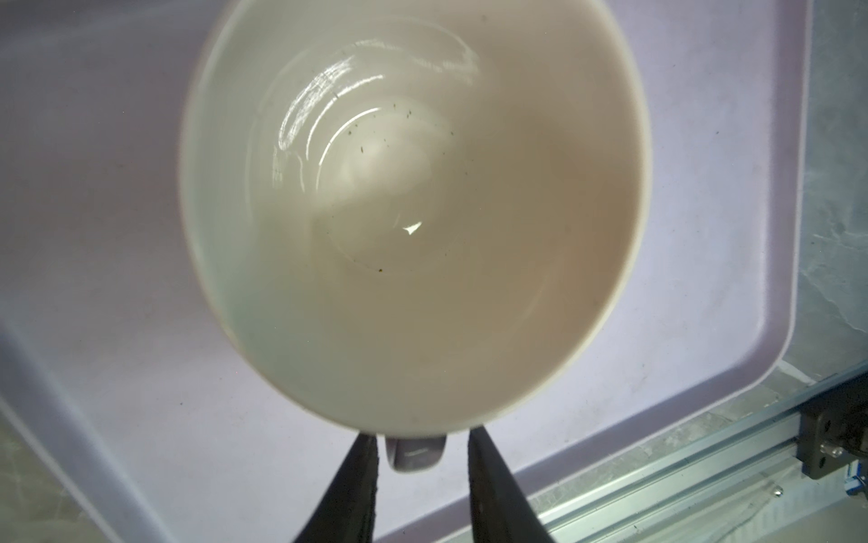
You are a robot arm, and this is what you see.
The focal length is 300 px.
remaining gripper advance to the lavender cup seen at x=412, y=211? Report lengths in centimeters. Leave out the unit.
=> 6.5
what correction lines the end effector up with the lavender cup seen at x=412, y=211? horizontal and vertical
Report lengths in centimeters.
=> 0.3 left; 4.9 up
